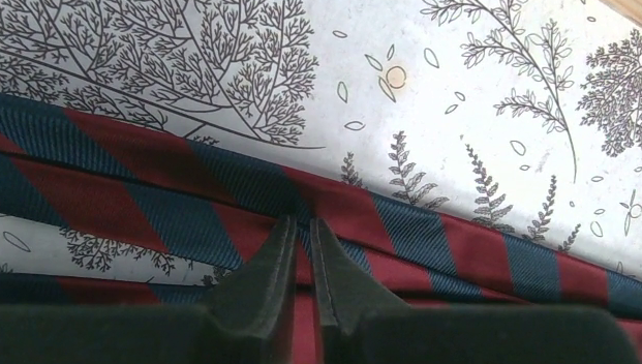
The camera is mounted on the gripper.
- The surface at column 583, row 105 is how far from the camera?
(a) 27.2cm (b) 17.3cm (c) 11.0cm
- b
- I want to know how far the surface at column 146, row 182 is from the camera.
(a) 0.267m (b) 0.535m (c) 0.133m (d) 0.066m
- c
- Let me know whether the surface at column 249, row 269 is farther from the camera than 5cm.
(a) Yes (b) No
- a
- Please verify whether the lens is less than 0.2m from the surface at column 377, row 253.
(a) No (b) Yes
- b
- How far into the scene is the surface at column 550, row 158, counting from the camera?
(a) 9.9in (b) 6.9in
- b
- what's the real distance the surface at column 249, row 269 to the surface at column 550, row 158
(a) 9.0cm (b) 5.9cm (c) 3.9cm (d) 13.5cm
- d
